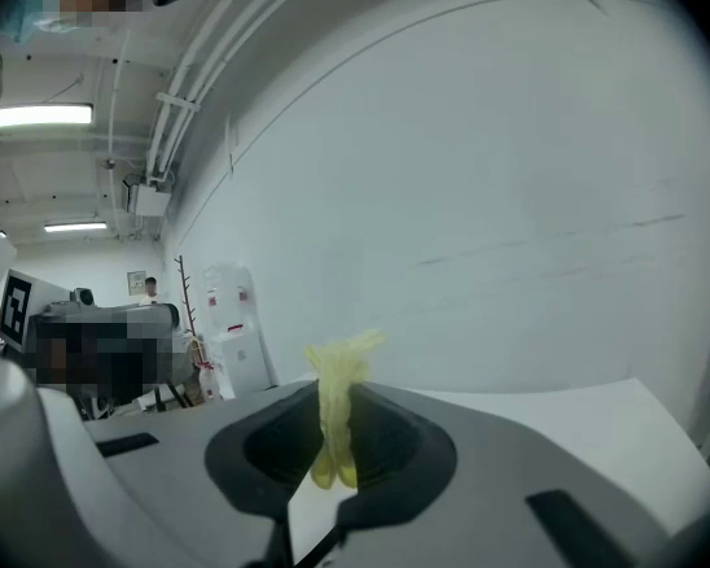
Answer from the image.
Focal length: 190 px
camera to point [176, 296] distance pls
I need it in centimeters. 273.7 centimeters
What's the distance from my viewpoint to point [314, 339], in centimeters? 96.9 centimeters
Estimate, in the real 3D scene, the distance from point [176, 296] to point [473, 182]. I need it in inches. 167.0 inches
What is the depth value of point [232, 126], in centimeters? 131.5 centimeters
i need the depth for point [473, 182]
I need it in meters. 0.535 meters
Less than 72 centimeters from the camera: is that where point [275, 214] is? no
